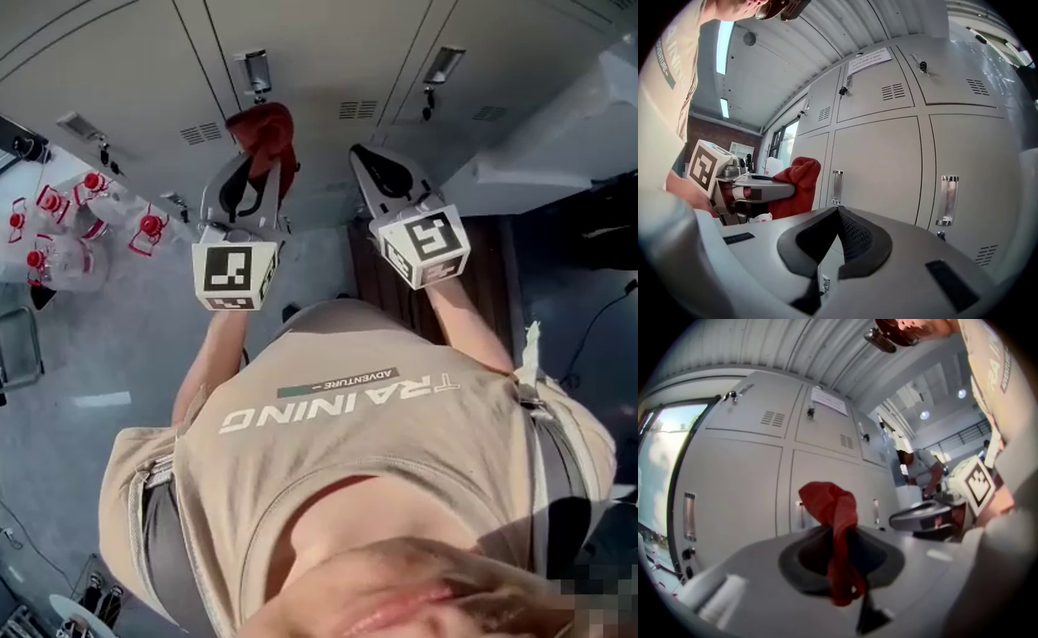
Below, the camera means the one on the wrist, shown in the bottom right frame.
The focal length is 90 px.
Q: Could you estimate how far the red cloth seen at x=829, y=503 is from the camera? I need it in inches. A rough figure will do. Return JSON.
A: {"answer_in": 4}
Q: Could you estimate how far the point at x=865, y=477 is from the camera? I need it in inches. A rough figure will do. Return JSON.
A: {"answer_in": 15}
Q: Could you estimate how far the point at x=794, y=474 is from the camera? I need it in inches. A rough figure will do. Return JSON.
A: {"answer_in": 9}
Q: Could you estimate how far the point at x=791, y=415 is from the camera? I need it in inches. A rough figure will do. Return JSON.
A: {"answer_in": 11}
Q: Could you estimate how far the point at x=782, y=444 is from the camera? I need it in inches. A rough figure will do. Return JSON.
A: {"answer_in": 9}
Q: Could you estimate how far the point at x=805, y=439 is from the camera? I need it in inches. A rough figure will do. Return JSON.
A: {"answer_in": 11}
